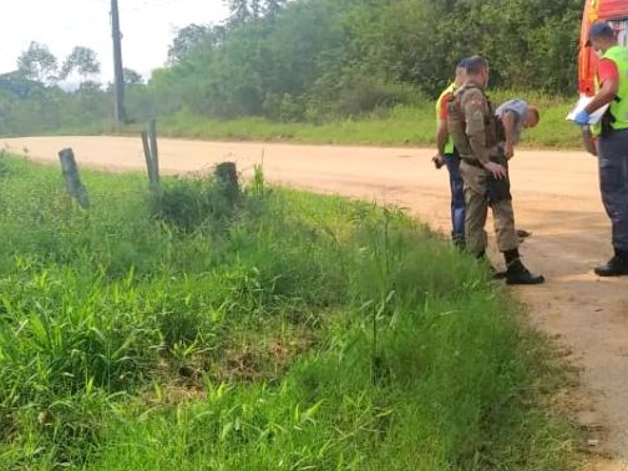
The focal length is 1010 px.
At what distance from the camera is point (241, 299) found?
241 inches

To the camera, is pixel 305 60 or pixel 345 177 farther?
pixel 305 60

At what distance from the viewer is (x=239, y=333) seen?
5.60 m

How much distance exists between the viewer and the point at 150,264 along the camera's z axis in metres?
6.94

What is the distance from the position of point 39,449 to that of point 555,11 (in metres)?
26.7

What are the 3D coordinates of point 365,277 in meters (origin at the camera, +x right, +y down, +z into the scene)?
(0.32, 0.25, 6.20)

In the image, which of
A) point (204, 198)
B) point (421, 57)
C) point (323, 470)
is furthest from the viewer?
point (421, 57)

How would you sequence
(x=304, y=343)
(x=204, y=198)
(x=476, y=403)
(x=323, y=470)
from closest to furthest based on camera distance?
(x=323, y=470) < (x=476, y=403) < (x=304, y=343) < (x=204, y=198)

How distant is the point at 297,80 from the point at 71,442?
36.9m

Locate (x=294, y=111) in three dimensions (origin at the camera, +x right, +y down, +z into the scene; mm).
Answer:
(-685, -4675, 38514)

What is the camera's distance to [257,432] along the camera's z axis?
4005 millimetres

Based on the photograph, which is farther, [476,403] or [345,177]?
[345,177]

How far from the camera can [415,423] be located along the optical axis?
412cm

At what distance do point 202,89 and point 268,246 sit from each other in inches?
1487

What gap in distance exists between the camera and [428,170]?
1635 cm

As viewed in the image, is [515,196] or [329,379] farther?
[515,196]

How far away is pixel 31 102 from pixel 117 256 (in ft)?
68.8

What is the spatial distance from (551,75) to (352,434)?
25.4 meters

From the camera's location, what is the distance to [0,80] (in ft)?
94.2

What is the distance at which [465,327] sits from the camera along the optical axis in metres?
5.36

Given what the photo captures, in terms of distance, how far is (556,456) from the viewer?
163 inches

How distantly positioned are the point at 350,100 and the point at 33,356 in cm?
3089

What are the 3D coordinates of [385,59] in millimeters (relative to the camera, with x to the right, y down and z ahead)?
(2544, -6264, 35793)
